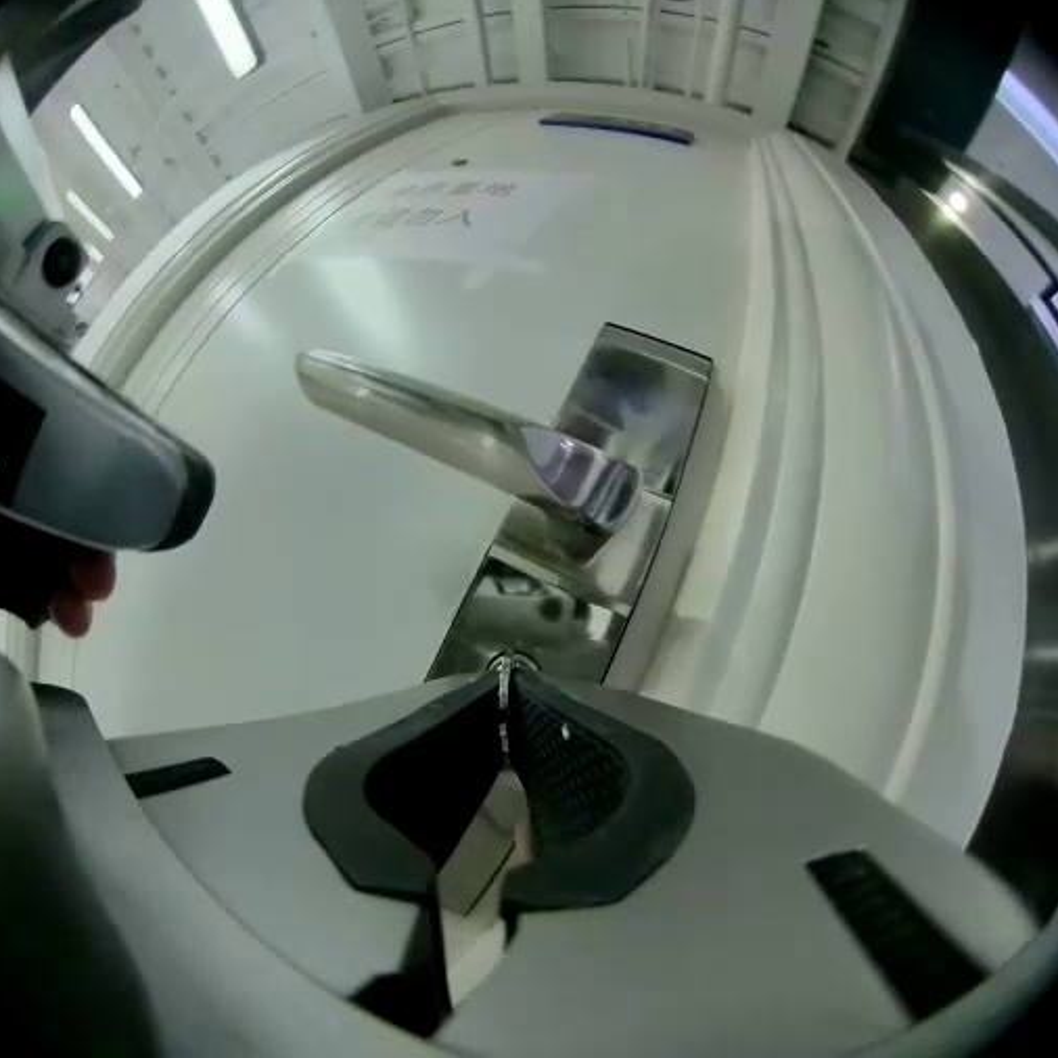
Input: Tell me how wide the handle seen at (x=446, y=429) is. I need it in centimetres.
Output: 2.2 centimetres
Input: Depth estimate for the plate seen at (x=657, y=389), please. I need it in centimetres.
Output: 15.5 centimetres
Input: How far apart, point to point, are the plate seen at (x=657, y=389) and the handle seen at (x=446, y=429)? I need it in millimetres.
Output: 127 millimetres
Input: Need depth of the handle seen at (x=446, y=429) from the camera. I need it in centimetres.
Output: 9.2 centimetres
